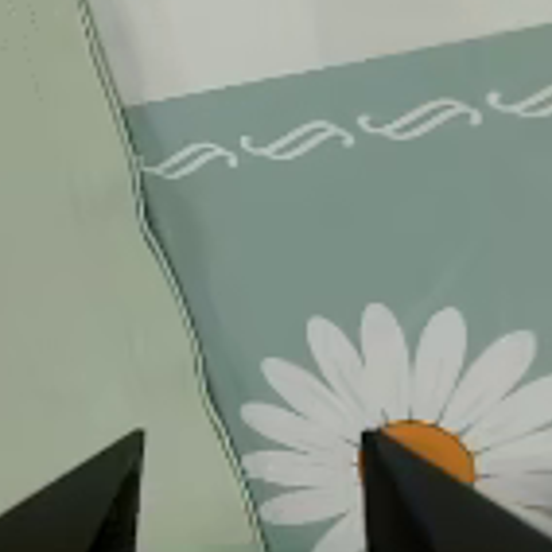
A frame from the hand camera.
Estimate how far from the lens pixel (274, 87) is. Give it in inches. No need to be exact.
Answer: 10 inches
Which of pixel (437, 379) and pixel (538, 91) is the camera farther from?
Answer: pixel (437, 379)
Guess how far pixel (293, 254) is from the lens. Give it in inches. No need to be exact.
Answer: 11 inches
